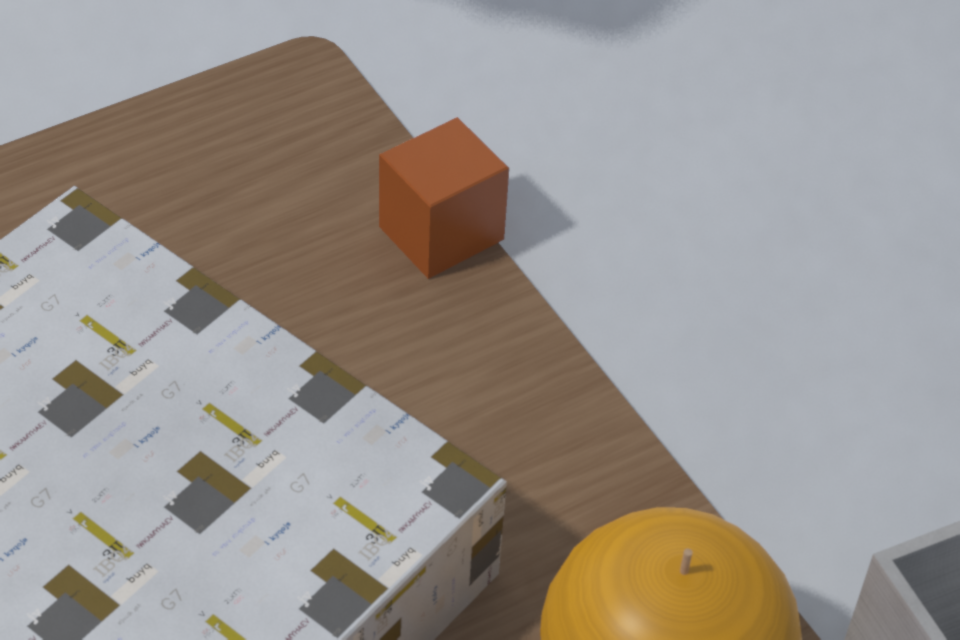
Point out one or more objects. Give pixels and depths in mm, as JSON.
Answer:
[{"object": "block", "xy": [442, 197], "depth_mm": 752}]

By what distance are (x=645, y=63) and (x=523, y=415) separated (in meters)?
0.201

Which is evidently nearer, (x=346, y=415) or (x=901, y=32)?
(x=346, y=415)

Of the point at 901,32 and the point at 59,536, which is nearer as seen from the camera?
the point at 59,536

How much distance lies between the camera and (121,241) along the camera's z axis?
0.712m

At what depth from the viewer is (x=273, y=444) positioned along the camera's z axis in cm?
65.8

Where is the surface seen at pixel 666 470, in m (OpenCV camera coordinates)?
(0.066, 0.054, 0.726)

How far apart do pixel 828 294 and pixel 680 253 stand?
2.34 inches

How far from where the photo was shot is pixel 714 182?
0.824 m

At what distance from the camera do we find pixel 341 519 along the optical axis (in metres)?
0.640

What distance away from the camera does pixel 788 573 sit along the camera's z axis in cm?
70.3

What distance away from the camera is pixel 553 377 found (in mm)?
751

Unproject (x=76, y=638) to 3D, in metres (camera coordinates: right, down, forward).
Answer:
(-0.120, 0.095, 0.608)

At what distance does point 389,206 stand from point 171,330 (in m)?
0.124

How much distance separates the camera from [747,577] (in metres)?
0.613

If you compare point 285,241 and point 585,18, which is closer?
point 285,241

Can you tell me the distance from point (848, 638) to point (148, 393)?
0.239 metres

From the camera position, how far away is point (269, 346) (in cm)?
68.4
